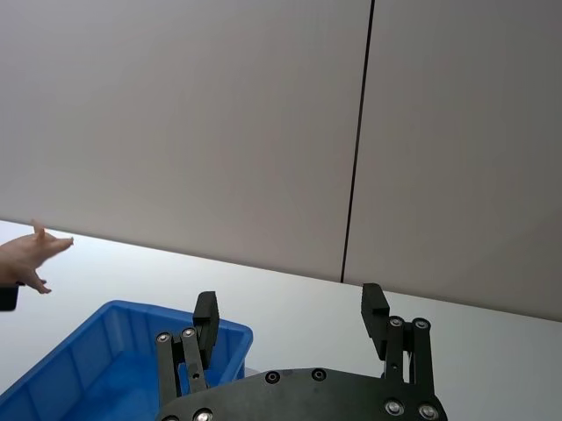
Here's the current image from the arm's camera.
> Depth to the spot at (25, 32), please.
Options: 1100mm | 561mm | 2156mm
561mm
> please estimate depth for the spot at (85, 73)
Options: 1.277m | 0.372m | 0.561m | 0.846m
0.561m
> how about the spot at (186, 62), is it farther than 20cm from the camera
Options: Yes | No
Yes
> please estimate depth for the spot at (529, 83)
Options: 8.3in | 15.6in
15.6in
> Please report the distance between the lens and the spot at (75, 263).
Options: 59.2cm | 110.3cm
59.2cm
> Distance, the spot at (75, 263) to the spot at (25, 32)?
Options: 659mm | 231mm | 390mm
390mm
